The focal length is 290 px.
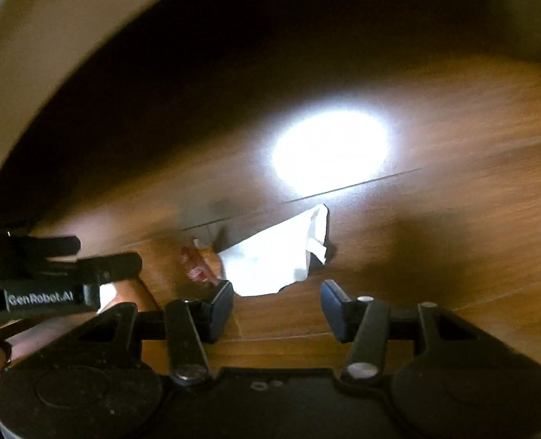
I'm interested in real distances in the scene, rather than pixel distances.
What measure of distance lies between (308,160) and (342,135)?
0.133 feet

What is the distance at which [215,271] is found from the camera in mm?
288

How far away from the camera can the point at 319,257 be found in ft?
0.890

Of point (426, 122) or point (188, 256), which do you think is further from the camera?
point (188, 256)

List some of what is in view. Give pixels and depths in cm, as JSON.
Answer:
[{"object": "floor", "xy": [460, 196], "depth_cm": 22.5}, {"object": "white paper scrap", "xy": [274, 262], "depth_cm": 28.5}]

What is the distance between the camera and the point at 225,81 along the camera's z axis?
27.4 centimetres

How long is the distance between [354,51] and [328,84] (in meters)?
0.042

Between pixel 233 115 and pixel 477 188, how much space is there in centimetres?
25.1

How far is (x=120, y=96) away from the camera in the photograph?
12.38 inches

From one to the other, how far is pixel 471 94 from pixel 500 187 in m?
0.093

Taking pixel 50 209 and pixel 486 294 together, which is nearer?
pixel 486 294

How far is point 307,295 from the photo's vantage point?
0.951 ft

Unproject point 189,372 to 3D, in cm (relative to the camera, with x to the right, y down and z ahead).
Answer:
(-1.8, 3.4, 5.5)

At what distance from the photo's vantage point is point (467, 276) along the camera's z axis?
0.234m

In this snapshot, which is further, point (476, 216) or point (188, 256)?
point (188, 256)

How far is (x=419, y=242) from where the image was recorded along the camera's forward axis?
0.808 feet

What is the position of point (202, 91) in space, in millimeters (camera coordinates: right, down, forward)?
(-74, -138, 283)

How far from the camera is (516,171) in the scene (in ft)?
0.650
